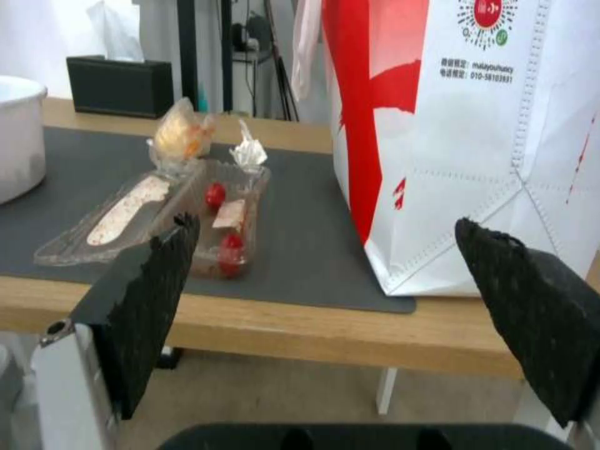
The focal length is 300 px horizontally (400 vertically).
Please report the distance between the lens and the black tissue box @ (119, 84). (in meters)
0.734
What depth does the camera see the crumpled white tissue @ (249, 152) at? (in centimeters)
52.0
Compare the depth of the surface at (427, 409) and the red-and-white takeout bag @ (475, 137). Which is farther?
surface at (427, 409)
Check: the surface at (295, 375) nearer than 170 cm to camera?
Yes
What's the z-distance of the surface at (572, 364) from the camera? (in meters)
0.075
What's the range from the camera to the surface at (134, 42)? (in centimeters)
74.9
